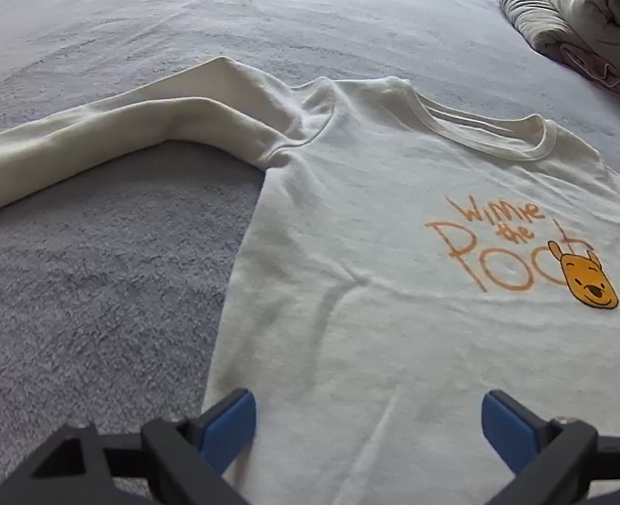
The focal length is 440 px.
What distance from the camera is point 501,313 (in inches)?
8.24

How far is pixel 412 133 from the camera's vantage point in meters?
0.328

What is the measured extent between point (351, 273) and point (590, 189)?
263 millimetres

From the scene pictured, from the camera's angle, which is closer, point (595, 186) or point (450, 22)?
point (595, 186)

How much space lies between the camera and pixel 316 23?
525 mm

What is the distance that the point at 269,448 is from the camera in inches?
5.66

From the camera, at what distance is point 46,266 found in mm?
191

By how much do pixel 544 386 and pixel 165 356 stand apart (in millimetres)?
174

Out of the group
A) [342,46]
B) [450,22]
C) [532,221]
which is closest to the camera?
[532,221]

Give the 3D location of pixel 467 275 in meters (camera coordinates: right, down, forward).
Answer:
(0.086, 0.012, 0.226)

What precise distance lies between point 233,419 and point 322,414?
49 millimetres

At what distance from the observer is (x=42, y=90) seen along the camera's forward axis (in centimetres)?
31.7

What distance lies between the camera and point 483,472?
145mm

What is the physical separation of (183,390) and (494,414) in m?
0.117

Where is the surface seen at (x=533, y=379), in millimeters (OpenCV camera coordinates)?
(106, 60, 181)

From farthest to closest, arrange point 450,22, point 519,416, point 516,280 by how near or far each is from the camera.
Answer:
point 450,22 → point 516,280 → point 519,416

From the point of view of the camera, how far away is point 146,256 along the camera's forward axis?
205 mm

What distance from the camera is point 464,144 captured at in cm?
32.6

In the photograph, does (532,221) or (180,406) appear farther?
(532,221)

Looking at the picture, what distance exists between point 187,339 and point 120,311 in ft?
0.114

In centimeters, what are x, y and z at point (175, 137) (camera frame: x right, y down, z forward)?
(-8.8, -7.5, 26.7)

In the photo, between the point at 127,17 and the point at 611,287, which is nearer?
the point at 611,287

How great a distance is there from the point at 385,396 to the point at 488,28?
86.2cm
